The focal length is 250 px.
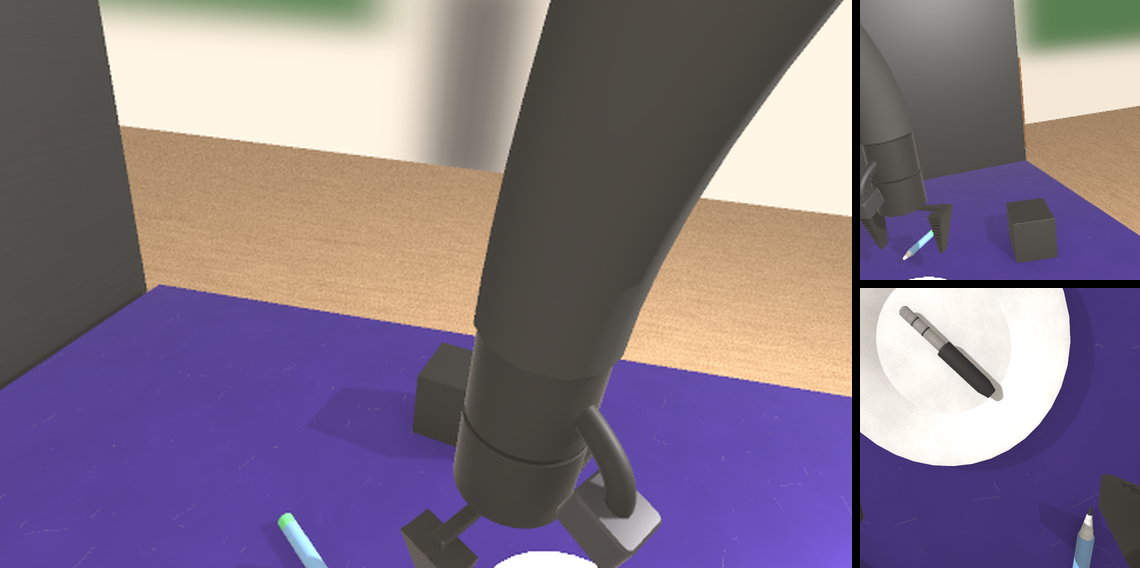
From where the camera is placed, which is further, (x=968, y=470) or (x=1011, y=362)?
(x=968, y=470)

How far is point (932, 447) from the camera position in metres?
0.160

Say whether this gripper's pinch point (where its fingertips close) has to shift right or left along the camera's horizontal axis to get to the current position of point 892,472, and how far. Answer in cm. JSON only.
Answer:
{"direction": "left", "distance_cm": 7.0}

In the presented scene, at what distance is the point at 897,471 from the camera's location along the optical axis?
0.181 m

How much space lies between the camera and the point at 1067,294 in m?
0.143

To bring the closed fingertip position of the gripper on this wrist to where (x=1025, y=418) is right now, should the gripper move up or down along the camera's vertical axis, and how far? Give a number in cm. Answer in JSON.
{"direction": "up", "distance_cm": 3.4}

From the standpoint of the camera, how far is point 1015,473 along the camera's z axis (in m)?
0.180

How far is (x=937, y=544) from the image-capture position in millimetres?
202

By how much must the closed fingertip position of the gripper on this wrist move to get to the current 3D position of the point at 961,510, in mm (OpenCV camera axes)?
(-21, 35, 89)

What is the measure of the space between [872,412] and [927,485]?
0.215ft

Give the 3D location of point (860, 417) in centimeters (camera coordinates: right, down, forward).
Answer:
(-8.6, -0.6, 15.3)

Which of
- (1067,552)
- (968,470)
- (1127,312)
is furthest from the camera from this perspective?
(1067,552)

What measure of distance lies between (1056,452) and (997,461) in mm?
42

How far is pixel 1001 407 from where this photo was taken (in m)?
0.155

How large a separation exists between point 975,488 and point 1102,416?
10.2 cm

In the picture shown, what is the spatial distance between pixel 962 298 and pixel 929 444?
3.52 inches

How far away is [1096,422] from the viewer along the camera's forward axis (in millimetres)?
167

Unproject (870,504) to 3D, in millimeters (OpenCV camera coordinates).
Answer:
(-99, 59, 191)

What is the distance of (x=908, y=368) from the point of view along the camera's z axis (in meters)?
0.154

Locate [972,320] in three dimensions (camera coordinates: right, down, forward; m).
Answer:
(-0.016, -0.062, 0.144)

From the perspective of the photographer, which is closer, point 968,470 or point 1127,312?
point 1127,312

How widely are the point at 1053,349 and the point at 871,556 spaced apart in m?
0.214

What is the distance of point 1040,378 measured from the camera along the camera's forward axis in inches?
5.73

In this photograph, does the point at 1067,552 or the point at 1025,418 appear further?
the point at 1067,552

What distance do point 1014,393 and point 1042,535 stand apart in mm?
117

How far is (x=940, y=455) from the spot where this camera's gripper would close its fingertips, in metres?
0.066

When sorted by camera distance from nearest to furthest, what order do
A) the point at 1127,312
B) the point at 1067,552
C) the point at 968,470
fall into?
the point at 1127,312
the point at 968,470
the point at 1067,552
